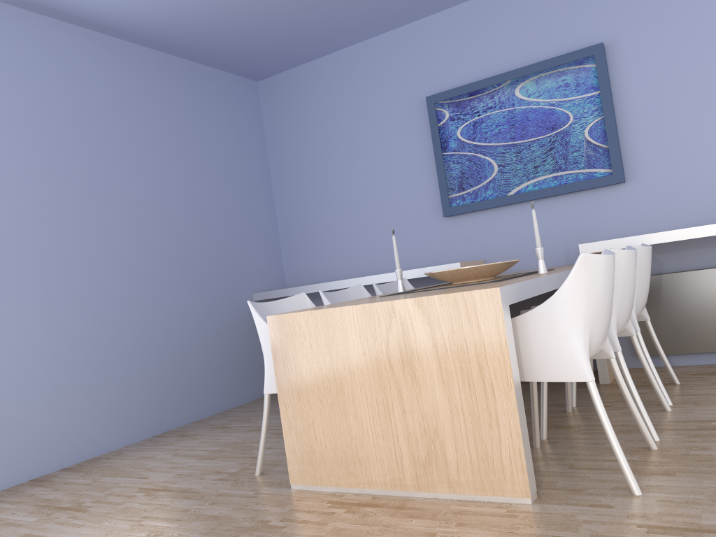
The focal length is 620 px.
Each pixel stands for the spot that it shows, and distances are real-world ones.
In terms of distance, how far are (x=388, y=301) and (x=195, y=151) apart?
9.81 feet

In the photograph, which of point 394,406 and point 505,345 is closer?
point 505,345

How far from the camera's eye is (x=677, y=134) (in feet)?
12.5

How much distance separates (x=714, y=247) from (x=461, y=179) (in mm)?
1676

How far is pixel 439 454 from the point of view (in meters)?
2.19

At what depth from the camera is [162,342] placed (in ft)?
13.9

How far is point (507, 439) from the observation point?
206 cm

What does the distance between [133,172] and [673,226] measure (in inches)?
139

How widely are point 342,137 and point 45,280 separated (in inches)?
99.2

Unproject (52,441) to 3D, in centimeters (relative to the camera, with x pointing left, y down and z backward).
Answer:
(172, 97, -348)

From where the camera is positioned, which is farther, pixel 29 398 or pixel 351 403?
pixel 29 398

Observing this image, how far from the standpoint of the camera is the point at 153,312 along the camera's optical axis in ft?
13.8

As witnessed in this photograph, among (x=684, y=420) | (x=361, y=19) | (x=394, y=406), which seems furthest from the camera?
(x=361, y=19)

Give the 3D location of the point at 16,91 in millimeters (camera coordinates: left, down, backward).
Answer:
(1971, -1023, -3578)

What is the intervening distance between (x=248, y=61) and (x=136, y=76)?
3.24ft

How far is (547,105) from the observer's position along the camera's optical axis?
4.15 m

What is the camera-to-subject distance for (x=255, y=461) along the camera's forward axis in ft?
10.1

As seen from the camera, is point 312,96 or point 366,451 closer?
point 366,451

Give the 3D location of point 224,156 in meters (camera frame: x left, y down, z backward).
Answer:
(1.08, -0.90, -5.00)

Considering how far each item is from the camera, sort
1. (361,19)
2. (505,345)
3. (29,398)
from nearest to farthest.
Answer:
(505,345) → (29,398) → (361,19)

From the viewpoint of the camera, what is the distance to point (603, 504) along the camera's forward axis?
195 cm

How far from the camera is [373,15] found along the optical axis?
4.48 m

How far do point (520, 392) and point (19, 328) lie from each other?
275 cm
